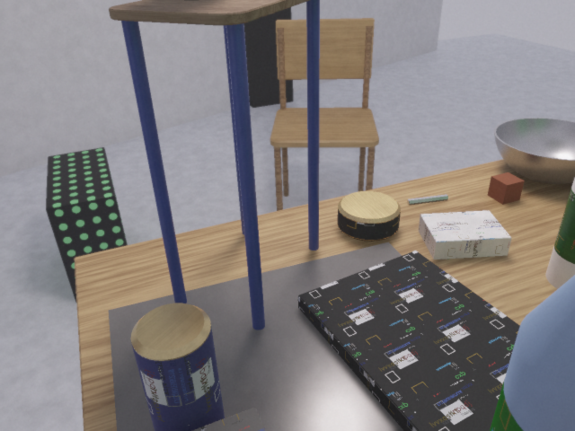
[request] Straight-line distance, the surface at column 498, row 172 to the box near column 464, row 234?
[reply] ~0.264 m
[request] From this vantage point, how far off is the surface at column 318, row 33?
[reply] ~0.497 m
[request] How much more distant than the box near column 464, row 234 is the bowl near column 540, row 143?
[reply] ~0.246 m
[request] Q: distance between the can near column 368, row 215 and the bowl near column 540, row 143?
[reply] ~0.418 m
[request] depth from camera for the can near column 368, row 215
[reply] ~0.639 m
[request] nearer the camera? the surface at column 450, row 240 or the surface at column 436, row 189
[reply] the surface at column 450, row 240
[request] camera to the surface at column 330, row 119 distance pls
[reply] ~2.141 m
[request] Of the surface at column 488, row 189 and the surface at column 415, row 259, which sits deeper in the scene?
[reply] the surface at column 488, row 189
